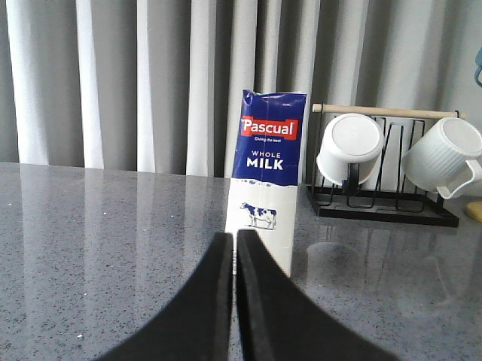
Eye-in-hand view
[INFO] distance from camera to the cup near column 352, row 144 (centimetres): 55.2
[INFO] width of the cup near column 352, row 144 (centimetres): 8.6
